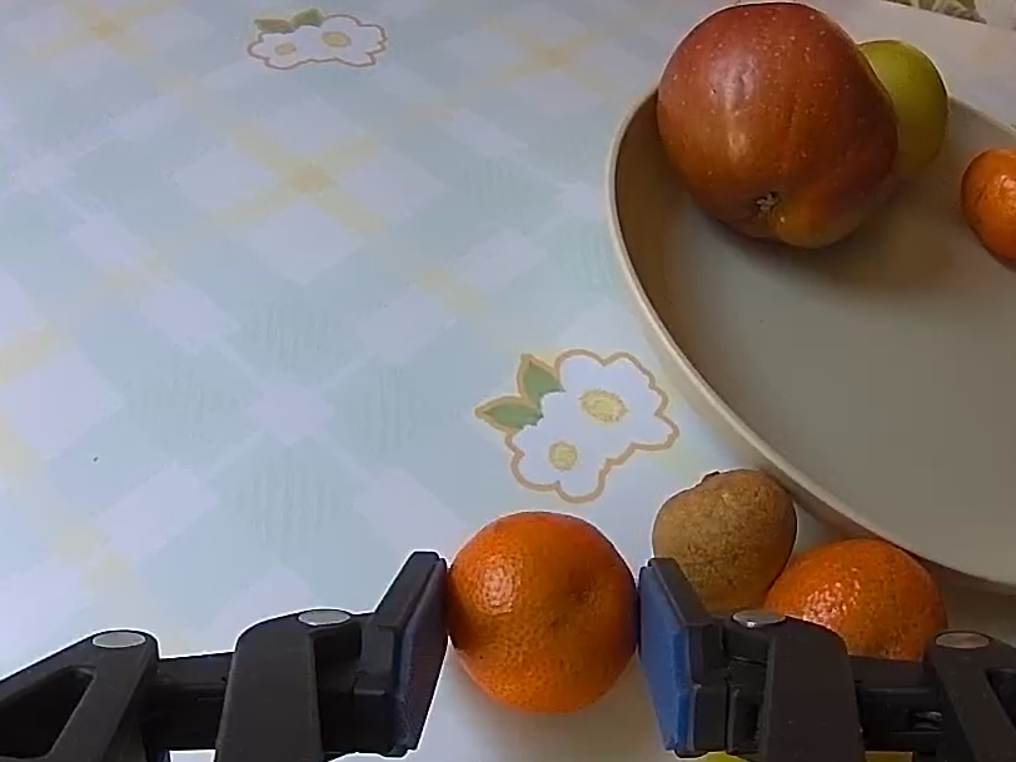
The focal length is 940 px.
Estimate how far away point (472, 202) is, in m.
0.254
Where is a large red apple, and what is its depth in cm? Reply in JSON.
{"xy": [775, 115], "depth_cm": 22.7}
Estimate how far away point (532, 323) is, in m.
0.230
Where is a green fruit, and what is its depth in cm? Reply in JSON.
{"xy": [914, 81], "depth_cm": 26.4}
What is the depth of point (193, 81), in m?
0.266
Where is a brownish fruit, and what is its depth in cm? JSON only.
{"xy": [732, 527], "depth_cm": 17.4}
